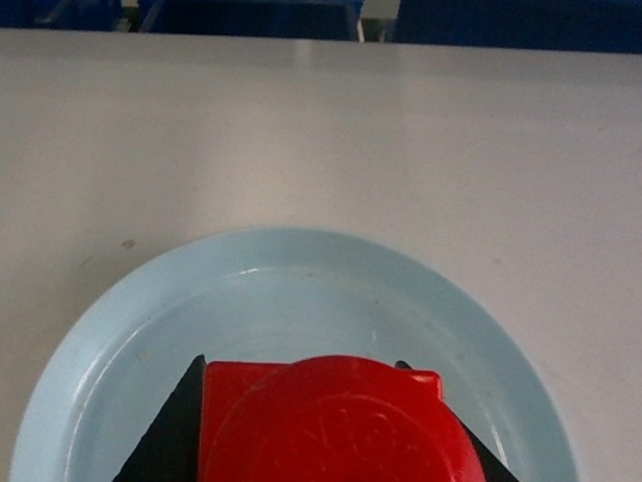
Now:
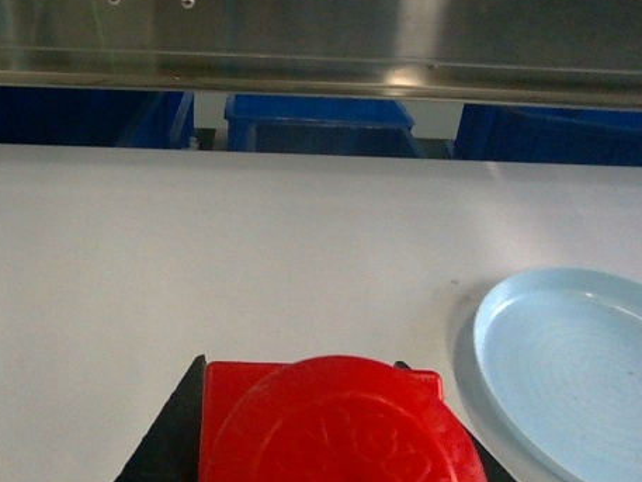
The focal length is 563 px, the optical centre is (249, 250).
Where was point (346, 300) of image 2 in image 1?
[68, 224]
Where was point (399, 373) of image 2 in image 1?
on the gripper
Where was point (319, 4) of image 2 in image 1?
out of view
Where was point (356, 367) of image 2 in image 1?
on the gripper
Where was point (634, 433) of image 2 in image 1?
hidden
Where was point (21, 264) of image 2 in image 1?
out of view
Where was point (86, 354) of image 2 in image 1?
out of view
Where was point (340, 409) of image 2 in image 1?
on the gripper
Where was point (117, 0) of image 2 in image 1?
out of view
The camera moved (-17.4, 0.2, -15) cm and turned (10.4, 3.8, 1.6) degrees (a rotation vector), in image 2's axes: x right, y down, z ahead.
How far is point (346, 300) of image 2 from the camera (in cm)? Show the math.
Same point in image 1: (68, 224)
Lens distortion: small
With the camera's turn undone = (68, 224) rotated by (-10.4, -3.8, -1.6) degrees = (25, 333)
Shift in x = 25 − 346 = -321 px
Pixels from centre = 25 − 249 = -224 px
Depth = (focal length × move right − pixels from centre × move ahead) ÷ shift = (563 × (-17.4) − (-224) × (-15)) ÷ (-321) = (-9796.2 − 3360) ÷ (-321) = -13156.2 ÷ (-321) = 41.0 cm
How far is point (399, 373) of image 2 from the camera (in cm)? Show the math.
Same point in image 1: it moves with the camera, so can't triangulate
Depth by eye ≈ 6.6 cm
